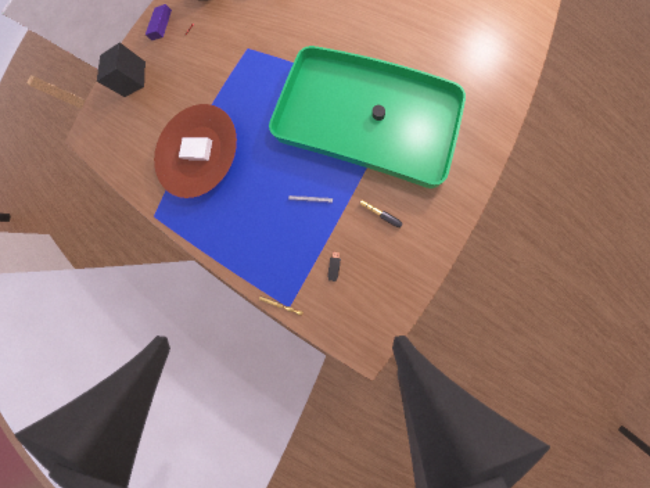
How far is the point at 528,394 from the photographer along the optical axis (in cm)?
114.7

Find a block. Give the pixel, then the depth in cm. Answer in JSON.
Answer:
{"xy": [196, 149], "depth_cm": 38.8}

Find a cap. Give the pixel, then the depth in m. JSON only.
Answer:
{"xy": [379, 112], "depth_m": 0.356}

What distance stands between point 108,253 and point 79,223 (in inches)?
13.93

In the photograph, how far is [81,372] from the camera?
433mm

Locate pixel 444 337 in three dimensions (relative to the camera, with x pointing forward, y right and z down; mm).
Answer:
(1215, 512, 400)

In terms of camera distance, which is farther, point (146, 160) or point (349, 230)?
point (146, 160)

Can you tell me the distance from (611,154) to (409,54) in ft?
5.15

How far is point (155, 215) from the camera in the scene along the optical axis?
0.42m

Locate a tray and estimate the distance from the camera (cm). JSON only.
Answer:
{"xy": [345, 121], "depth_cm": 37.7}

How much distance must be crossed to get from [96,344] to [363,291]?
1.953 ft

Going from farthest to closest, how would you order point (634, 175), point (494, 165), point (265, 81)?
point (634, 175) → point (265, 81) → point (494, 165)

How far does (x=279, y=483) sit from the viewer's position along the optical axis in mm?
1318

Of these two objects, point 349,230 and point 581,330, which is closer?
point 349,230

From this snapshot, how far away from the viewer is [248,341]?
3.315 ft

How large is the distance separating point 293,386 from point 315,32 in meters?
0.93

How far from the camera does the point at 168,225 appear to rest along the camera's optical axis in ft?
1.36

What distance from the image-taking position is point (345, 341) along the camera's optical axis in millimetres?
380

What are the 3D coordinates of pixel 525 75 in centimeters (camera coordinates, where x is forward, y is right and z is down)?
(34.2, 30.3, -24.2)

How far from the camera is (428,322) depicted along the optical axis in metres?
1.23

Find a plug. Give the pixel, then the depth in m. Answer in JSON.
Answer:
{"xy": [334, 266], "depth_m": 0.377}
